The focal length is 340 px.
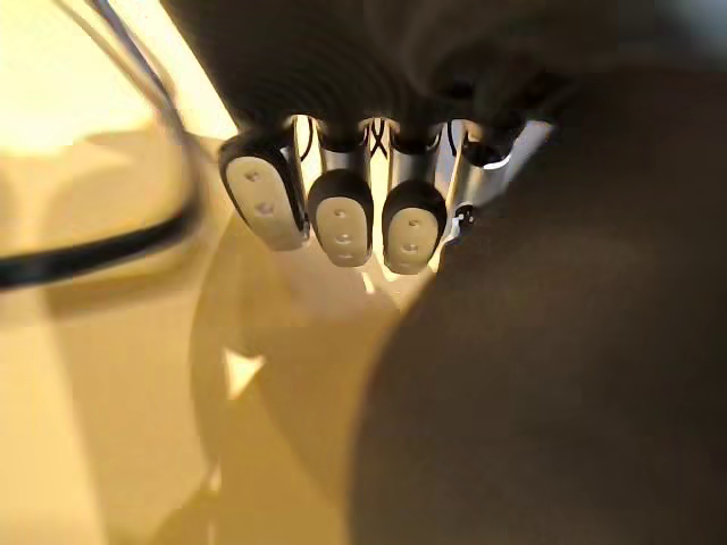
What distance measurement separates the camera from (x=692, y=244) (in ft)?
0.121

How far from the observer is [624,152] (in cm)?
4.6

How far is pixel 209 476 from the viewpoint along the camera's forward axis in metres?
0.136

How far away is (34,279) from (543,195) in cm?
16.9

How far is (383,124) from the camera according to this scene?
0.130 m

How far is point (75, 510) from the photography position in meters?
0.118

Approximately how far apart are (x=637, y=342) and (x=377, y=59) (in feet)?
0.193

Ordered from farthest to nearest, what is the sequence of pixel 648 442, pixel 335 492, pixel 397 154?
pixel 335 492, pixel 397 154, pixel 648 442

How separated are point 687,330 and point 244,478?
155 mm

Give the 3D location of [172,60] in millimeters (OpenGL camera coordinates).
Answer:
(-95, 102, -160)

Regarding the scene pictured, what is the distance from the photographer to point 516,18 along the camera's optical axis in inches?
1.52

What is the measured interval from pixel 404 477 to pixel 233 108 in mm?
79

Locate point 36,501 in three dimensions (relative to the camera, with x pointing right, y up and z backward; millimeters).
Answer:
(-116, -75, -114)

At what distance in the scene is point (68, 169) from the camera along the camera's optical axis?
0.451ft

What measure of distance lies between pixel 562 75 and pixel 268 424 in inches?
5.96

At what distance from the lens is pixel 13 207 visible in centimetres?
12.8

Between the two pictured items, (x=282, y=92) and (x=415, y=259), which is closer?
(x=282, y=92)

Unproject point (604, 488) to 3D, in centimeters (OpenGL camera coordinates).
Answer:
(2.3, -2.1, -3.6)

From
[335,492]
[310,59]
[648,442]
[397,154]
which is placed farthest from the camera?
[335,492]

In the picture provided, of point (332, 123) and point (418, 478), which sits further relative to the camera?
point (332, 123)

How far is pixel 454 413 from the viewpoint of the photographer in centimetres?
4.9

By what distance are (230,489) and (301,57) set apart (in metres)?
0.151

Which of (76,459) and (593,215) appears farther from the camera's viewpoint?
(76,459)
